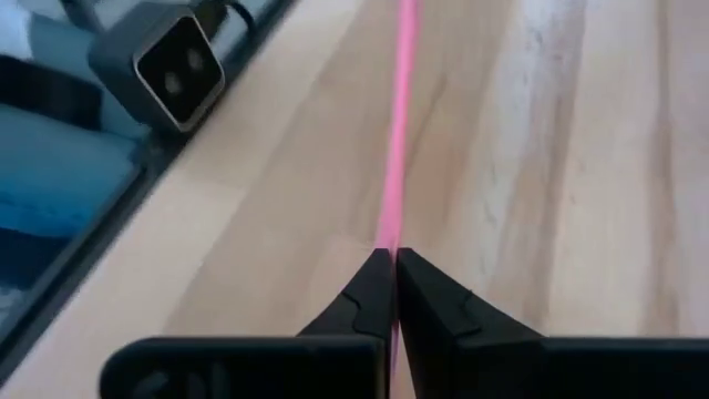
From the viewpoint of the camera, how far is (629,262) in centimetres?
14.8

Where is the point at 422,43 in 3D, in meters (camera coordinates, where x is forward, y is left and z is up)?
(0.219, -0.040, 0.096)

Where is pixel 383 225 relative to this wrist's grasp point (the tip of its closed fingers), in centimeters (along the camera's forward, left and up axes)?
(5.2, -0.2, 0.8)

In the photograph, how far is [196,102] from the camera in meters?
0.183

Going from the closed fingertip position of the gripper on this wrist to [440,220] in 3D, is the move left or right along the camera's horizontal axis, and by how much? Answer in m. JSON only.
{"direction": "right", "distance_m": 0.027}

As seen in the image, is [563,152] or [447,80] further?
[447,80]

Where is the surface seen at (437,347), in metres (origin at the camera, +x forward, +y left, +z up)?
(0.066, -0.015, -0.027)

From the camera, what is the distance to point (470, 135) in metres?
0.184

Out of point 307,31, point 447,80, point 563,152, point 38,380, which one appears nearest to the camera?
point 38,380

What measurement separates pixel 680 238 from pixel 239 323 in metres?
0.189

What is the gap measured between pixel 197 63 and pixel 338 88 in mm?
74

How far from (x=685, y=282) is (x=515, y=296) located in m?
0.069

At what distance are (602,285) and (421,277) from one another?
0.345 feet

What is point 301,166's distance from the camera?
0.587 ft

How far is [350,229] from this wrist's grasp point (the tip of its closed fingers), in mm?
54

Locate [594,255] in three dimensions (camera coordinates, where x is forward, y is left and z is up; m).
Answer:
(0.150, -0.100, -0.023)

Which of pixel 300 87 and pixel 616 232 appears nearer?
pixel 616 232

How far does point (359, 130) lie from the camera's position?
0.619ft

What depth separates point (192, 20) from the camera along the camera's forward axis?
0.548 feet

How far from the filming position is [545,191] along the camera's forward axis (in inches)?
6.54

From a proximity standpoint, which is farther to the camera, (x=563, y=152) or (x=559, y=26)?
(x=559, y=26)

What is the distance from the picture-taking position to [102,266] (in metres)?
0.158

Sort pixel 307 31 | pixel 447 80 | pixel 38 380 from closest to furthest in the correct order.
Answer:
pixel 38 380 < pixel 447 80 < pixel 307 31

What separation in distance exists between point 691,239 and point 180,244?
0.223 meters

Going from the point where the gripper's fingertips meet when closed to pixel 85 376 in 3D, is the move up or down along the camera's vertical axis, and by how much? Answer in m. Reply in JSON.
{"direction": "down", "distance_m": 0.049}

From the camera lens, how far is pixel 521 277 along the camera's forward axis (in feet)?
0.482

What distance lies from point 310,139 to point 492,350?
15.6 cm
